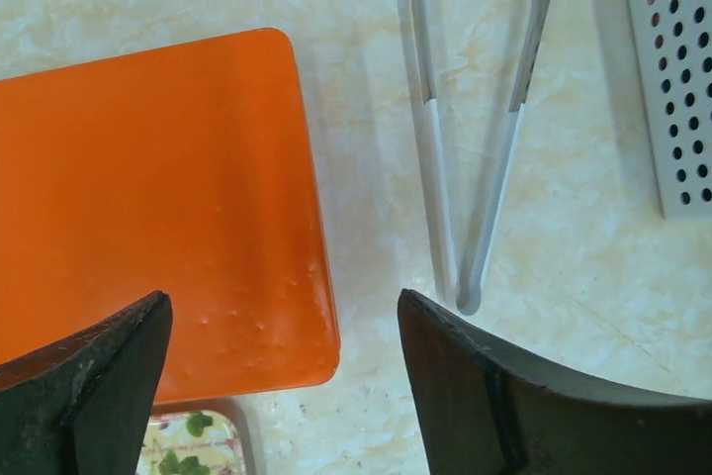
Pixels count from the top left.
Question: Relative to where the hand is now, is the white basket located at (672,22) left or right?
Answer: Right

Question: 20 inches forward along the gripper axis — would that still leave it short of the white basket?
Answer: Nope

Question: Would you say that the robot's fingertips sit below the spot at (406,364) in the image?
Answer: Nope

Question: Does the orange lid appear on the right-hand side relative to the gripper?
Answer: Nope

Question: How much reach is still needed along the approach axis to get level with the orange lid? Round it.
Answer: 4 inches

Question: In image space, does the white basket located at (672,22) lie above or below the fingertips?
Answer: Above

